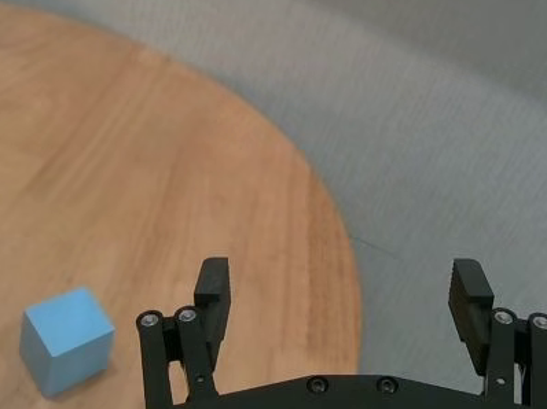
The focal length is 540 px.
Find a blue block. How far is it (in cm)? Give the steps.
Position in the image: (66, 341)
Edges: (23, 361), (107, 317)
Span in the image = √((107 − 23)² + (361 − 317)²) = 95 px
Actual span ≈ 4.4 cm
Distance from the camera = focal length × actual span / span in the image = 540 × 4.4 / 95 = 25.0 cm
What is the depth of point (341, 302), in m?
0.358
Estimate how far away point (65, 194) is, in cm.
36.0
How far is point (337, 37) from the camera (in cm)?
53.7
